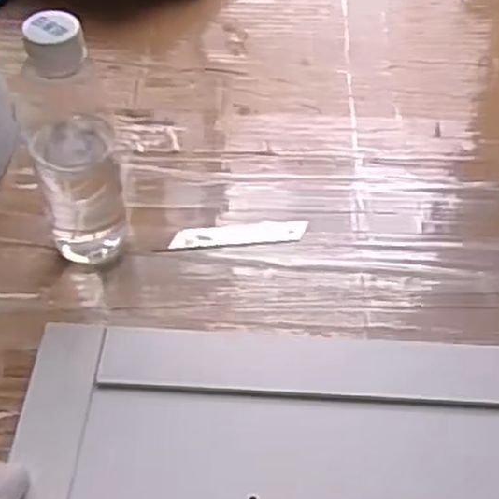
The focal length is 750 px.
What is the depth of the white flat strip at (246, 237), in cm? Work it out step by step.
Opposite edges: (171, 241), (307, 229)
Real span ≈ 10.3 cm
Apparent span = sqrt((307 - 171)^2 + (241 - 229)^2) = 137 px
Depth = focal length * real span / apparent span = 750 * 10.3 / 137 = 56.4 cm
